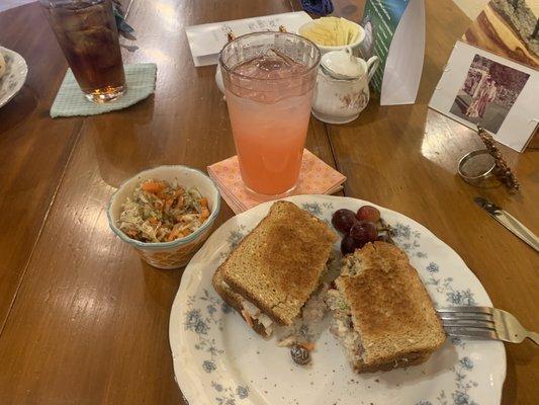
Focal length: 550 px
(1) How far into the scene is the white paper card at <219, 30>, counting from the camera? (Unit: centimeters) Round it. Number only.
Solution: 73
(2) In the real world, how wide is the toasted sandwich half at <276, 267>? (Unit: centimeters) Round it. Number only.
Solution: 7
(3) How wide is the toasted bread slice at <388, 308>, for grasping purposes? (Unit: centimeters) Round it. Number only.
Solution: 6
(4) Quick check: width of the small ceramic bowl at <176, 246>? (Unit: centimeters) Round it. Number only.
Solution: 9
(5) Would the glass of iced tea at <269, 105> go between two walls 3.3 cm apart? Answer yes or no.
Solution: No
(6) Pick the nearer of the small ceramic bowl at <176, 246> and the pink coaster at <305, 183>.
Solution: small ceramic bowl
